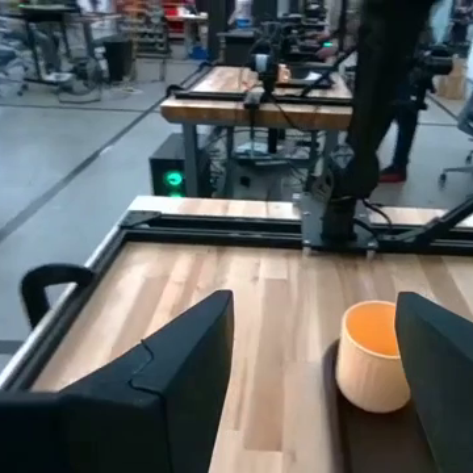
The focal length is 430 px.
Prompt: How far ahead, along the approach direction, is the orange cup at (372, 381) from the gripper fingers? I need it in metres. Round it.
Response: 0.25

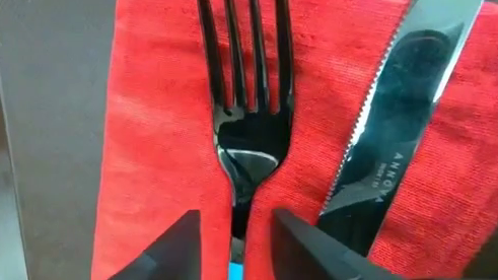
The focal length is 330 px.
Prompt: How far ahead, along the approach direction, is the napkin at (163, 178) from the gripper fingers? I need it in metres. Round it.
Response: 0.01

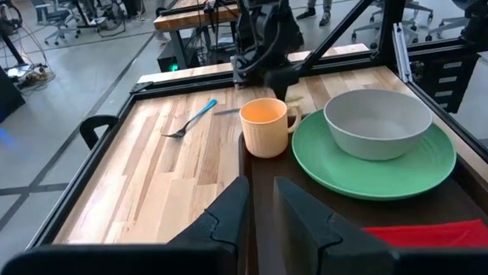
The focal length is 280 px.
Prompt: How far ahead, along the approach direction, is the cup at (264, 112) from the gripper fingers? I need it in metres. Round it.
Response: 0.43

